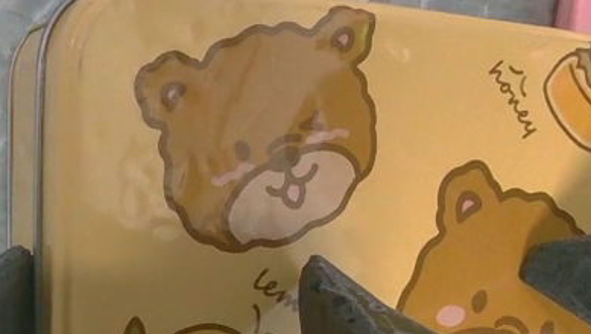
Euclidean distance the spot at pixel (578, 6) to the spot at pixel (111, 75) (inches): 8.4
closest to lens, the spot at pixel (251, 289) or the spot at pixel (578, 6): spot at pixel (251, 289)
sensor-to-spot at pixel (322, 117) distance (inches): 6.1
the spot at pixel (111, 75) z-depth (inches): 5.0
